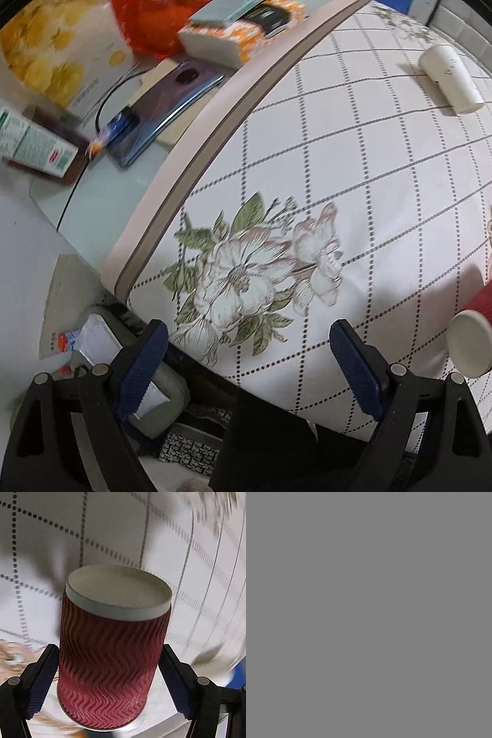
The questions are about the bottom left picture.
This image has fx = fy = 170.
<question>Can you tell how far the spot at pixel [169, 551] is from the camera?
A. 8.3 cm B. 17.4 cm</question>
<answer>B</answer>
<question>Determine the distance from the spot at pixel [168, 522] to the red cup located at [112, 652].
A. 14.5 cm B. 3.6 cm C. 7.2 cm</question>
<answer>A</answer>
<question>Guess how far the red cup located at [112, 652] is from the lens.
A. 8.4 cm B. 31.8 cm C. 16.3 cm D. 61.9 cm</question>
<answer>A</answer>
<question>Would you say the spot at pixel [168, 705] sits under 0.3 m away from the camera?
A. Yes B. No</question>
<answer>B</answer>
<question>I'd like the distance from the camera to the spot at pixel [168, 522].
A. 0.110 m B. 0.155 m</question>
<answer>B</answer>
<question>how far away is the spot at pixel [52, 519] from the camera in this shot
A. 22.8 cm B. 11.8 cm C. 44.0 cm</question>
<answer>B</answer>
